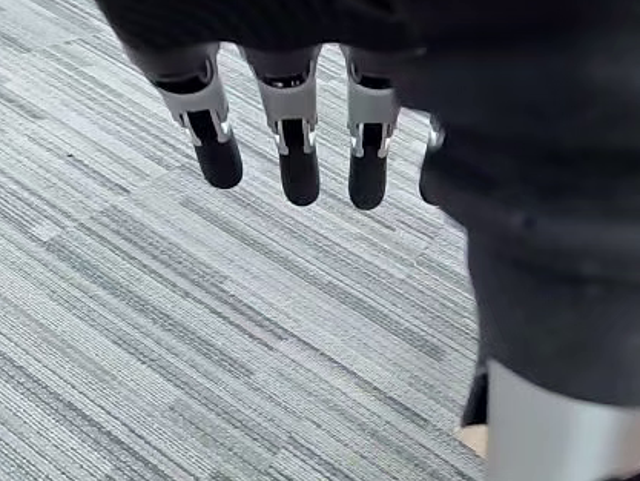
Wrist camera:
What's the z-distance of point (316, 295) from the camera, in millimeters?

The camera is 749 mm from point (316, 295).

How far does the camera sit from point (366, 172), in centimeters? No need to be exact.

17 cm, roughly.

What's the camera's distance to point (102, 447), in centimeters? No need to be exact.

About 52 cm.

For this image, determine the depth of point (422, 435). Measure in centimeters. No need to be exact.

That's 61 cm.

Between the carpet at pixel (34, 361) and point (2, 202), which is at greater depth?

Probably point (2, 202).

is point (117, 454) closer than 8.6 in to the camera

no

